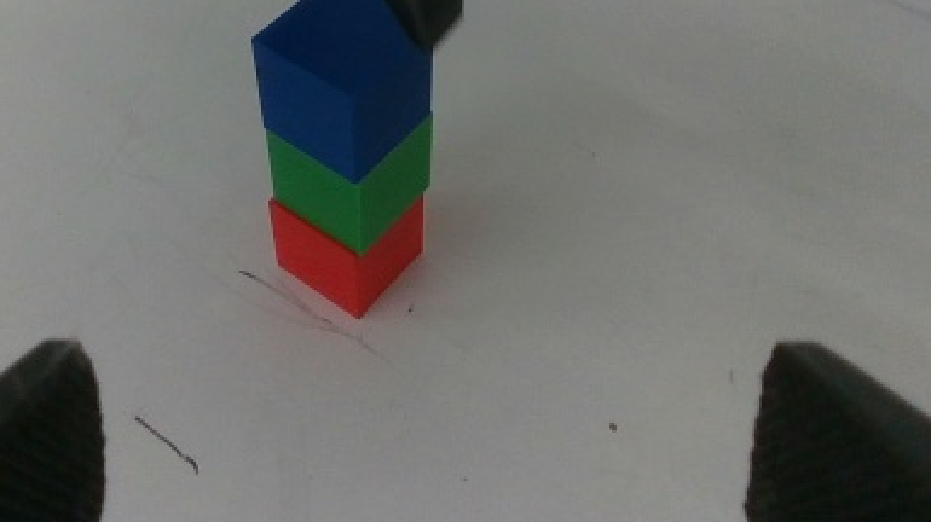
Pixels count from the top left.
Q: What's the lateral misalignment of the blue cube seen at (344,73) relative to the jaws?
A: left by 19 millimeters
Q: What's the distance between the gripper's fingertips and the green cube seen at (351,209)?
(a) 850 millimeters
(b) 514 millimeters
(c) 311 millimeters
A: (c)
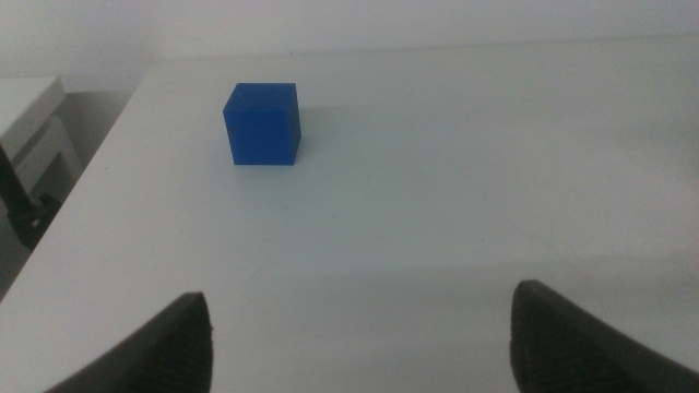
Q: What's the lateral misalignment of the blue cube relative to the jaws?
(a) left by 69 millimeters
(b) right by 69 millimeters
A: (a)
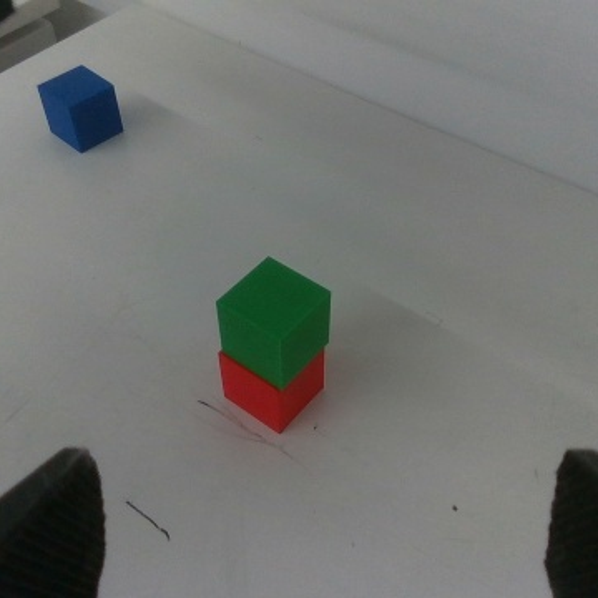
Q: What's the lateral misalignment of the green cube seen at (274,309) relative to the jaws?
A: left by 17 millimeters
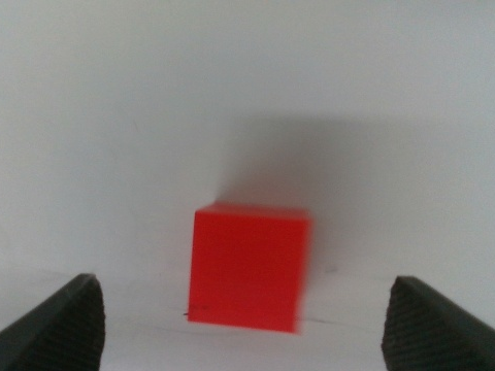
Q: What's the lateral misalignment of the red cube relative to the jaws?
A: right by 7 millimeters
